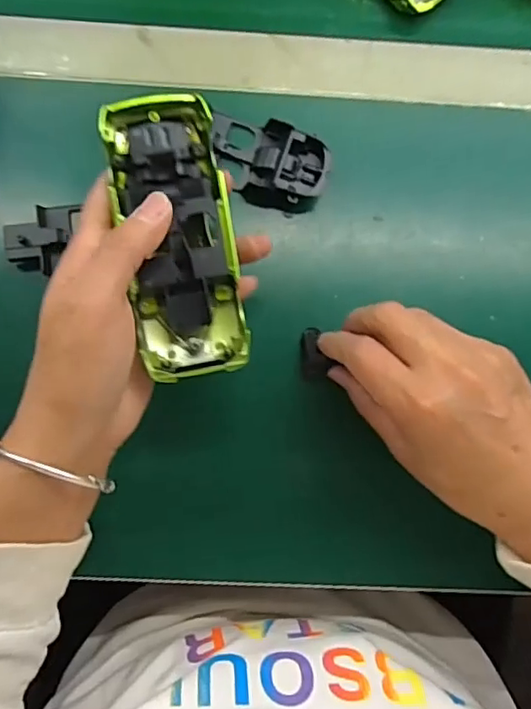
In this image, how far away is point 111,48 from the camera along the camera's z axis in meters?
0.357

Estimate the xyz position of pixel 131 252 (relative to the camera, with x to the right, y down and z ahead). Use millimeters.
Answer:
(-57, -44, 241)

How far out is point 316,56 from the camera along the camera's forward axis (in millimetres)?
366

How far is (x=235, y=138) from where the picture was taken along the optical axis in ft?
1.154

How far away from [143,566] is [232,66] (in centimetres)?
32.7

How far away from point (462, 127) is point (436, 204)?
0.180 feet

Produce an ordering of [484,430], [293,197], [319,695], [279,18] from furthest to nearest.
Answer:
[279,18], [293,197], [319,695], [484,430]

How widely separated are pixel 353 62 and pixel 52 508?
320 mm

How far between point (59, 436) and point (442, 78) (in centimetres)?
32.0

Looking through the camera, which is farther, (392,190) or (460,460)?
(392,190)

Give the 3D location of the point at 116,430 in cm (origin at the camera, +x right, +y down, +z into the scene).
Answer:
(-7.1, 3.5, 26.9)

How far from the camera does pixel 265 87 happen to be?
1.195 ft

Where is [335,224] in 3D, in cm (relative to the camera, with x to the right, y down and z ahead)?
(4.4, -8.2, 35.5)

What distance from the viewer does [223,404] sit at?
36.1cm

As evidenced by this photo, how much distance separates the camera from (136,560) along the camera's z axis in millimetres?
363

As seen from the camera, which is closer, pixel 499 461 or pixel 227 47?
pixel 499 461

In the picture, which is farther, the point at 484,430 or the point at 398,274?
the point at 398,274

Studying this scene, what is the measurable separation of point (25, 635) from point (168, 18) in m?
0.437

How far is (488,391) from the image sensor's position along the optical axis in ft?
0.872

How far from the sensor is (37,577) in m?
0.270

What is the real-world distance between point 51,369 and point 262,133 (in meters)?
0.206

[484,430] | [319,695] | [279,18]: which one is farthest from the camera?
[279,18]

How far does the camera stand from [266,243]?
0.291 meters
